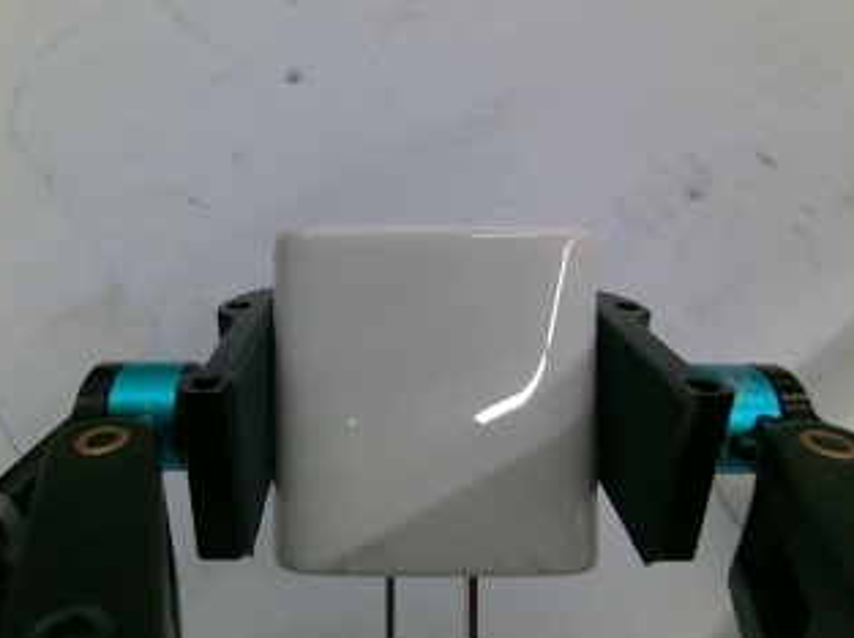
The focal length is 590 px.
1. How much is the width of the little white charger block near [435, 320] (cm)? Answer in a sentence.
The physical width of the little white charger block near [435, 320] comes out to 4.9 centimetres.
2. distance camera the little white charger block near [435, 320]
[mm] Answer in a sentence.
The distance between the lens and the little white charger block near [435, 320] is 91 millimetres.
